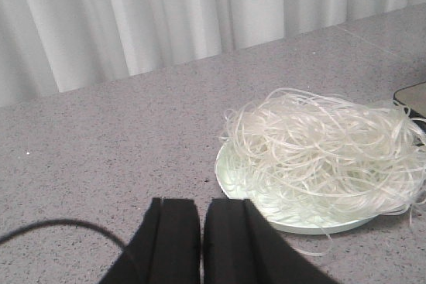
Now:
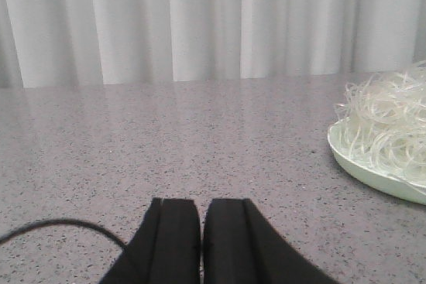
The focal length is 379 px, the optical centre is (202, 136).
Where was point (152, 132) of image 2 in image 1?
[50, 180]
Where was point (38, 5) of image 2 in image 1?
out of view
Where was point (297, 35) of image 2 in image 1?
[177, 19]
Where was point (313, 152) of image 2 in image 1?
[206, 179]
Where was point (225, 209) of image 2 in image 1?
on the gripper
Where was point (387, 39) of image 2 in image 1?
[261, 12]
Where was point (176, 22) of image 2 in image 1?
[47, 28]
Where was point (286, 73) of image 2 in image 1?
[174, 58]
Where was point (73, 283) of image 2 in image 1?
out of view
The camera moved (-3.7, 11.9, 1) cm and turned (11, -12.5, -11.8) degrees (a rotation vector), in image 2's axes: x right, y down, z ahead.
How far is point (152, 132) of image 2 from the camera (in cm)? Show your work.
In image 1: (50, 180)
Lens distortion: small
Corrected for the turn = (50, 180) rotated by (-11, 12.5, 11.8) degrees = (123, 227)
Parallax in y = 227 - 132 = 95 px
Pixels from centre = 227 - 136 = 91 px
Depth = (focal length * move down - pixels from centre * move ahead) / parallax = (379 * 11.9 - 91 * 1) / 95 = (4510.1 - 91) / 95 = 4419.1 / 95 = 46.5 cm
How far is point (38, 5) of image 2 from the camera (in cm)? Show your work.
In image 1: out of view, so can't triangulate
Depth ~ 68.1 cm
